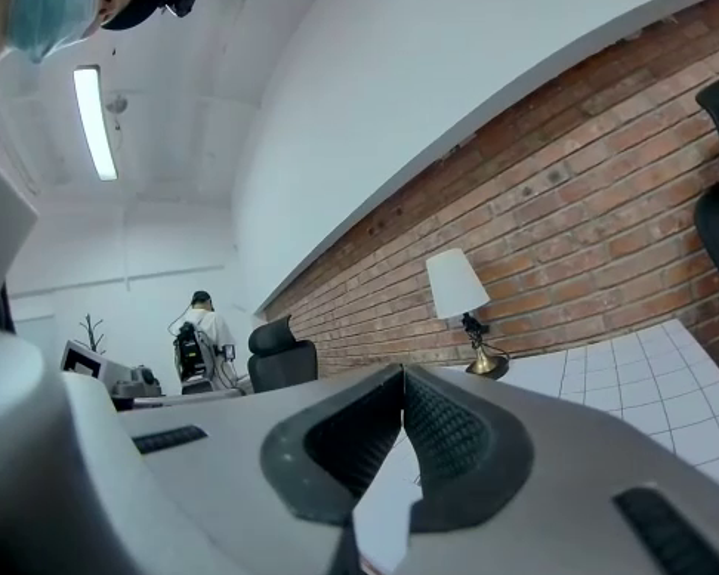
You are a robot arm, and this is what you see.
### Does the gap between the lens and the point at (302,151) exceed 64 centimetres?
yes

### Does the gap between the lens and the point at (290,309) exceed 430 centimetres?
no

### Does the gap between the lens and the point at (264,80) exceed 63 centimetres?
yes

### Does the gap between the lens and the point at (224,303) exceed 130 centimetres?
yes

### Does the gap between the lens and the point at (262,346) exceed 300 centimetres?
no

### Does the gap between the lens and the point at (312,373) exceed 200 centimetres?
no

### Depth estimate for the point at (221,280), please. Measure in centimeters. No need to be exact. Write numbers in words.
two hundred eighty-nine centimetres

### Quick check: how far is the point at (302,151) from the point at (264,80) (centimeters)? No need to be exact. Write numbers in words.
one hundred twenty-five centimetres

